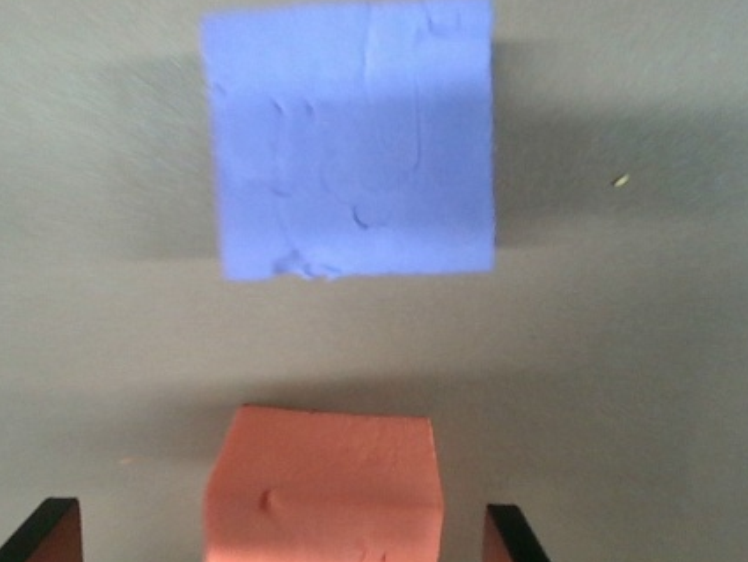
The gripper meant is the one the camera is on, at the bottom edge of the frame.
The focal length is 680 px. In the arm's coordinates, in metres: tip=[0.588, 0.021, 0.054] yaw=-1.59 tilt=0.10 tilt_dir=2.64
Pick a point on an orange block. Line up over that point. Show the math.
Orange block: at (321, 561)
Spot straight below the gripper: (286, 527)
Offset right in the image ≈ 0.009 m
Offset up in the image ≈ -0.009 m
Image right, in the arm's axes = (cos(yaw), sin(yaw)) = (cos(-1.59), sin(-1.59)) = (-0.019, -1.000)
Image up, in the arm's axes = (-sin(yaw), cos(yaw)) = (1.000, -0.019)
Move = offset right × image right + offset up × image up = 0.009 × (-0.019, -1.000) + (-0.009) × (1.000, -0.019) = (-0.009, -0.009) m
Goal = tip + move = (0.588, 0.021) + (-0.009, -0.009) = (0.579, 0.012) m
Distance to move = √((-0.009)² + (-0.009)²) = 0.013 m
Lined up to begin with (within 0.02 m)? 0.013 < 0.02, so yes
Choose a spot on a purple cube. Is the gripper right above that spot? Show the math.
Purple cube: at (354, 138)
Spot straight below the gripper: (286, 527)
Offset right in the image ≈ 0.018 m
Offset up in the image ≈ 0.095 m
Image right, in the arm's axes = (cos(yaw), sin(yaw)) = (cos(-1.59), sin(-1.59)) = (-0.019, -1.000)
Image up, in the arm's axes = (-sin(yaw), cos(yaw)) = (1.000, -0.019)
Move = offset right × image right + offset up × image up = 0.018 × (-0.019, -1.000) + 0.095 × (1.000, -0.019) = (0.095, -0.020) m
Goal = tip + move = (0.588, 0.021) + (0.095, -0.020) = (0.683, 0.001) m
Distance to move = √(0.095² + (-0.020)²) = 0.097 m
Lined up (within 0.02 m)? 0.097 ≥ 0.02, so no
